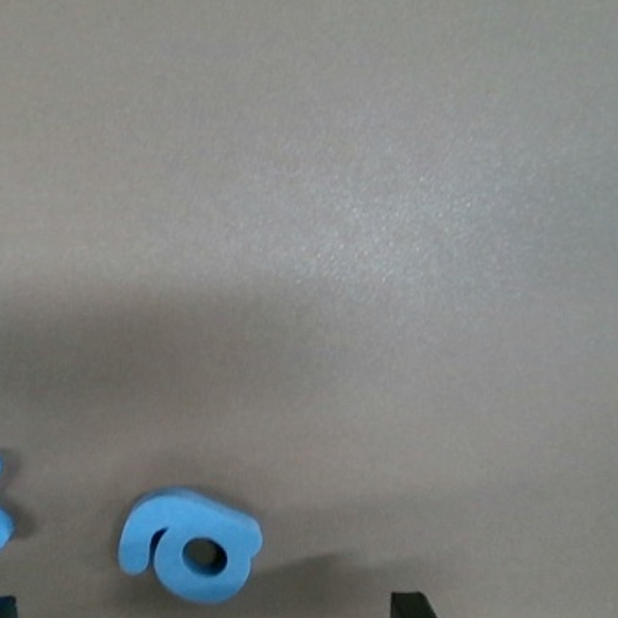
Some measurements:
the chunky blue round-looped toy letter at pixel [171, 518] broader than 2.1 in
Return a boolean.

false

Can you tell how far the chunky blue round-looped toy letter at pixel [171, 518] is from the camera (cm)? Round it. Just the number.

17

